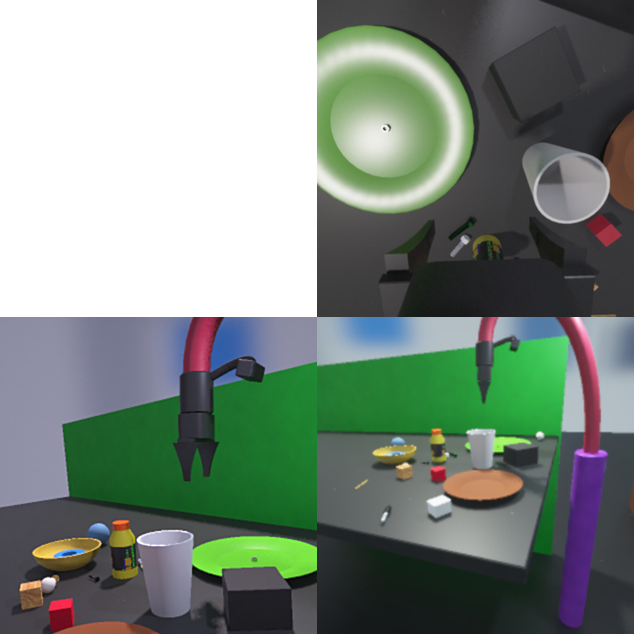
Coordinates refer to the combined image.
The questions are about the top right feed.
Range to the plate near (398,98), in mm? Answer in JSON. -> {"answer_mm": 302}
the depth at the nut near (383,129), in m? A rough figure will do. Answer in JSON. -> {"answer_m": 0.31}
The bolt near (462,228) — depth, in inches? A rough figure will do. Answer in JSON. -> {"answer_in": 14}
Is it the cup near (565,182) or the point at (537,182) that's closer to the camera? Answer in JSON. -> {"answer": "point at (537,182)"}
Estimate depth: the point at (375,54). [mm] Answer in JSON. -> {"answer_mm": 280}
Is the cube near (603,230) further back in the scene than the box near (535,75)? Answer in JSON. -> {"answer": true}
